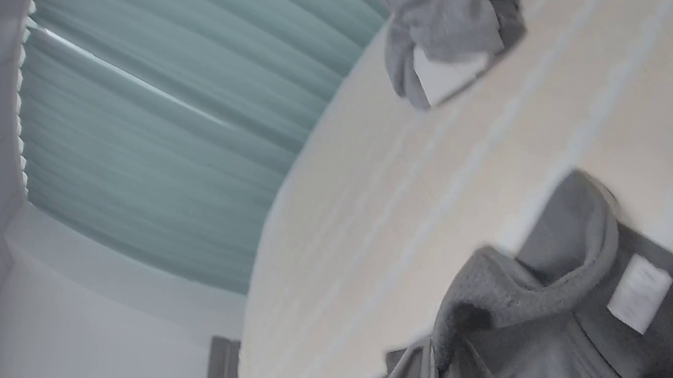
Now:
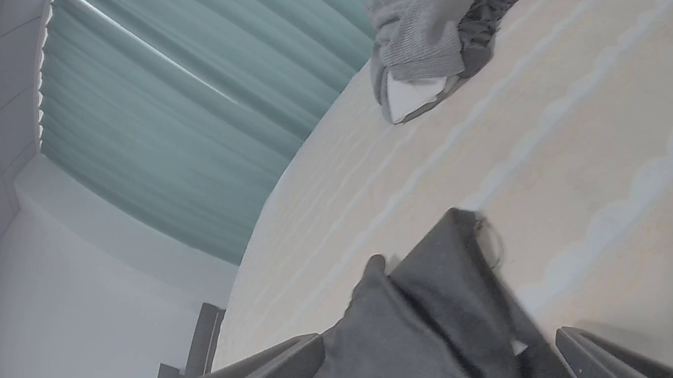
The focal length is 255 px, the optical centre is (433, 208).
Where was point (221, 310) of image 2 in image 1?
[233, 341]
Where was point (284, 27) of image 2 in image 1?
[263, 40]
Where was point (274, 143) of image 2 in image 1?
[265, 160]
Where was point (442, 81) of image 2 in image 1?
[483, 57]
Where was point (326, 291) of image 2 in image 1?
[388, 290]
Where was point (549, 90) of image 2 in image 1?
[607, 55]
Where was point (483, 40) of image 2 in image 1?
[514, 16]
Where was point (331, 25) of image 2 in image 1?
[311, 32]
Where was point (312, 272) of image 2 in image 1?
[359, 275]
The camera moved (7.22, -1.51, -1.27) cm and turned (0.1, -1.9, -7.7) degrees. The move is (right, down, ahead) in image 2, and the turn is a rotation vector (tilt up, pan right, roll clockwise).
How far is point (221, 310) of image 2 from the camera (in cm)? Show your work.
In image 1: (233, 341)
Lens distortion: too large to triangulate
Depth ≈ 178.9 cm
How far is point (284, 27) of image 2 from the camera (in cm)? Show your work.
In image 1: (263, 40)
Lens distortion: too large to triangulate
Depth ≈ 108.3 cm
